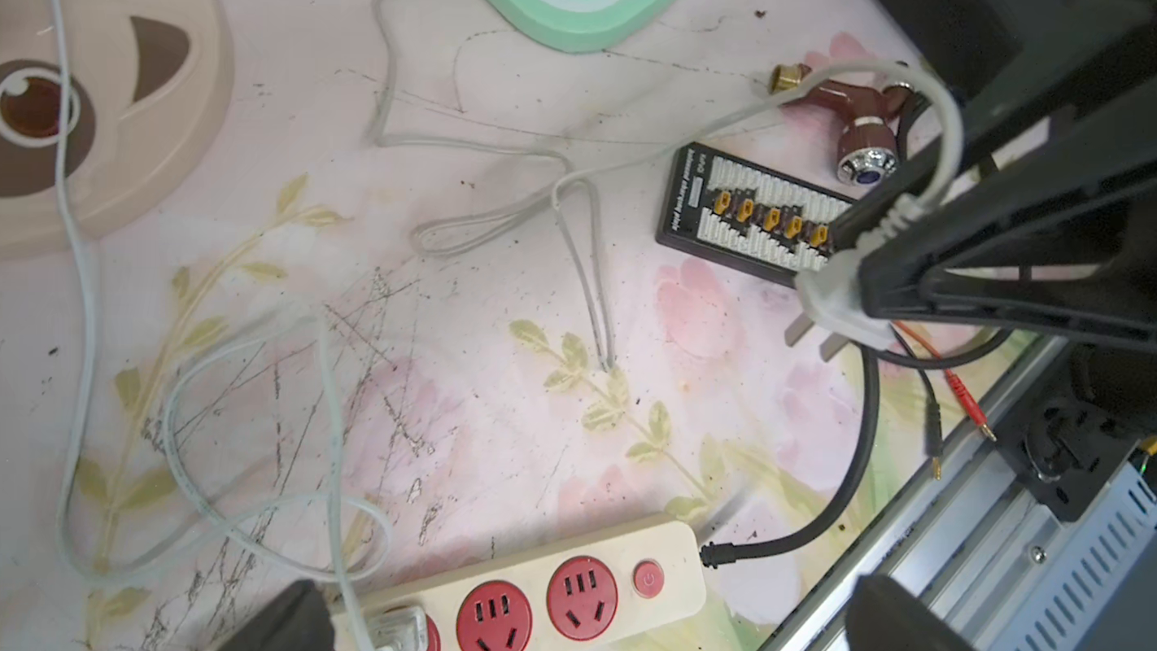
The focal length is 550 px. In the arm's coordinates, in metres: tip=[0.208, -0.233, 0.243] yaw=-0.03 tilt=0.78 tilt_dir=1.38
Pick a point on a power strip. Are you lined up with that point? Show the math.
Power strip: pixel (534, 622)
Where the gripper would land if it went straight down: (529, 521)
Offset right in the picture ≈ 0.001 m
Offset up in the picture ≈ -0.043 m
Picture right, in the arm's axes = (cos(yaw), sin(yaw)) = (cos(-0.03), sin(-0.03)) = (1.000, -0.030)
Picture up, in the arm's axes = (-sin(yaw), cos(yaw)) = (0.030, 1.000)
Move = offset right × picture right + offset up × picture up = 0.001 × (1.000, -0.030) + (-0.043) × (0.030, 1.000) = (0.000, -0.043) m
New position = tip + move = (0.208, -0.233) + (0.000, -0.043) = (0.208, -0.276) m
Length of the move = √(0.000² + (-0.043)²) = 0.043 m
Lined up (within 0.02 m)? 0.043 ≥ 0.02, so no
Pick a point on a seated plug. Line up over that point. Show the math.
Seated plug: pixel (395, 635)
Where the gripper would land if it went straight down: (529, 521)
Offset right in the picture ≈ -0.061 m
Offset up in the picture ≈ -0.041 m
Picture right, in the arm's axes = (cos(yaw), sin(yaw)) = (cos(-0.03), sin(-0.03)) = (1.000, -0.030)
Picture up, in the arm's axes = (-sin(yaw), cos(yaw)) = (0.030, 1.000)
Move = offset right × picture right + offset up × picture up = -0.061 × (1.000, -0.030) + (-0.041) × (0.030, 1.000) = (-0.062, -0.039) m
New position = tip + move = (0.208, -0.233) + (-0.062, -0.039) = (0.146, -0.272) m
Length of the move = √((-0.062)² + (-0.039)²) = 0.073 m
Lined up already (within 0.02 m)? 0.073 ≥ 0.02, so no
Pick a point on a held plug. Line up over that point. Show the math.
Held plug: pixel (831, 301)
Where the gripper would land if it went straight down: (529, 521)
Offset right in the picture ≈ 0.067 m
Offset up in the picture ≈ 0.062 m
Picture right, in the arm's axes = (cos(yaw), sin(yaw)) = (cos(-0.03), sin(-0.03)) = (1.000, -0.030)
Picture up, in the arm's axes = (-sin(yaw), cos(yaw)) = (0.030, 1.000)
Move = offset right × picture right + offset up × picture up = 0.067 × (1.000, -0.030) + 0.062 × (0.030, 1.000) = (0.069, 0.060) m
New position = tip + move = (0.208, -0.233) + (0.069, 0.060) = (0.277, -0.173) m
Length of the move = √(0.069² + 0.060²) = 0.091 m
Lined up already (within 0.02 m)? 0.091 ≥ 0.02, so no
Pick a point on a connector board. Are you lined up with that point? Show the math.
Connector board: pixel (749, 211)
Where the gripper would land if it went straight down: (529, 521)
Offset right in the picture ≈ 0.138 m
Offset up in the picture ≈ 0.178 m
Picture right, in the arm's axes = (cos(yaw), sin(yaw)) = (cos(-0.03), sin(-0.03)) = (1.000, -0.030)
Picture up, in the arm's axes = (-sin(yaw), cos(yaw)) = (0.030, 1.000)
Move = offset right × picture right + offset up × picture up = 0.138 × (1.000, -0.030) + 0.178 × (0.030, 1.000) = (0.143, 0.174) m
New position = tip + move = (0.208, -0.233) + (0.143, 0.174) = (0.351, -0.059) m
Length of the move = √(0.143² + 0.174²) = 0.225 m
Lined up (within 0.02 m)? 0.225 ≥ 0.02, so no
